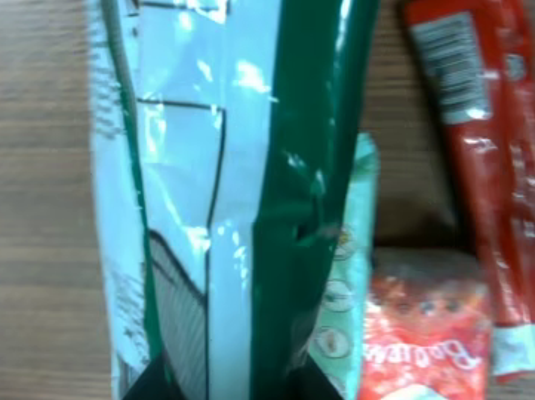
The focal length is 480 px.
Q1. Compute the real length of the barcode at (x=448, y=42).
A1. 0.032 m

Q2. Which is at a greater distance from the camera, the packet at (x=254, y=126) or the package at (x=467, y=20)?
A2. the package

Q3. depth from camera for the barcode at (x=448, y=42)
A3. 0.143 m

